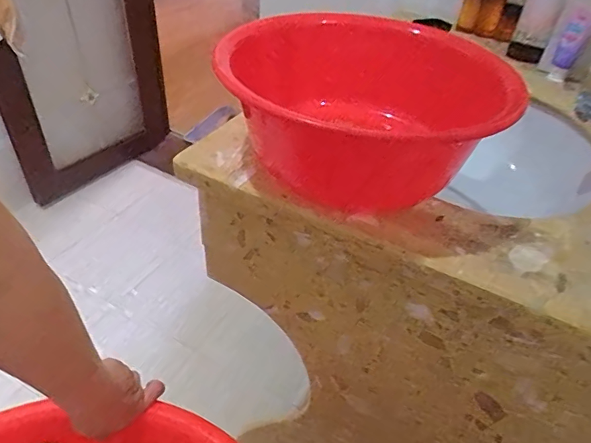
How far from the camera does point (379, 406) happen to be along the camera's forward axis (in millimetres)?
658

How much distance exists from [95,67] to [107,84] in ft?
0.257

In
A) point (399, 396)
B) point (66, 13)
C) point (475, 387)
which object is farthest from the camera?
point (66, 13)

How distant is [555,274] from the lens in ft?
1.423

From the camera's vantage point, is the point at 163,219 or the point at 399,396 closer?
the point at 399,396

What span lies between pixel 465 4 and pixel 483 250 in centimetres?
84.7

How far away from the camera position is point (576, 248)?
18.43 inches

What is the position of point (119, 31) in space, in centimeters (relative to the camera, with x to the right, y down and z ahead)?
(-64.1, -69.3, 167.7)

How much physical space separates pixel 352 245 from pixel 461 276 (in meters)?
0.109

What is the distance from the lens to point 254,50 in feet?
1.839

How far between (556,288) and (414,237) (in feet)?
0.448

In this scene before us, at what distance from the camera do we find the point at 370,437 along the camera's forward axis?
71.3cm

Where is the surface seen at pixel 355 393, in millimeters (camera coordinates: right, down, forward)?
(89, 255, 669)

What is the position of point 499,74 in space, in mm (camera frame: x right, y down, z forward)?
(263, -189, 582)

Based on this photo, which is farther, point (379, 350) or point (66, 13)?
point (66, 13)

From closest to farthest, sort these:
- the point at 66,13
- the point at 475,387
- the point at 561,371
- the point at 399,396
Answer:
the point at 561,371, the point at 475,387, the point at 399,396, the point at 66,13

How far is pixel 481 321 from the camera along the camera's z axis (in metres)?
0.466

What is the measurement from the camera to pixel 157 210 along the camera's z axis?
170.8cm

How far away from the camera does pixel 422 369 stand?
0.565 m

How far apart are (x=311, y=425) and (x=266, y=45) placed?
618mm

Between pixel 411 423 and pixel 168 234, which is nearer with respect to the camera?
pixel 411 423

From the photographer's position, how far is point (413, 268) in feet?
1.451

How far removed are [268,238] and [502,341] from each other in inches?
11.22
